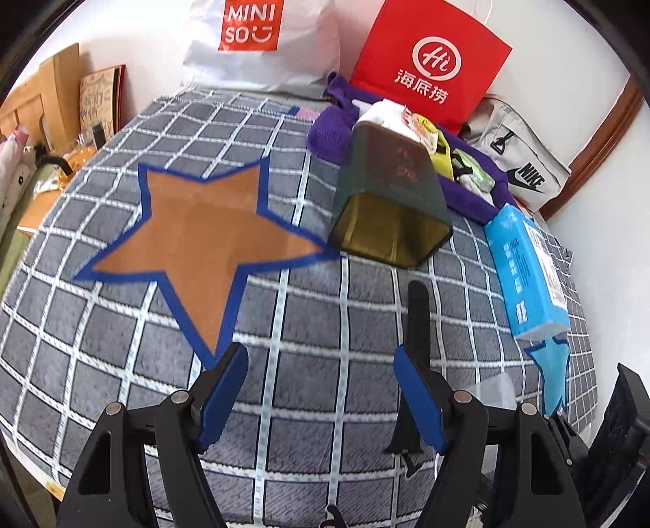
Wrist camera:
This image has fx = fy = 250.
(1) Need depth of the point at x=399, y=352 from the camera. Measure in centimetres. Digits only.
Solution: 11.1
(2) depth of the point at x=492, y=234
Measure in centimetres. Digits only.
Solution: 26.4
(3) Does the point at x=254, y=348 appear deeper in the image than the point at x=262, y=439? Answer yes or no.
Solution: Yes.
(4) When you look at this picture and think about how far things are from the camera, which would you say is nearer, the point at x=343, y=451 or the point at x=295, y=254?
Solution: point at x=343, y=451
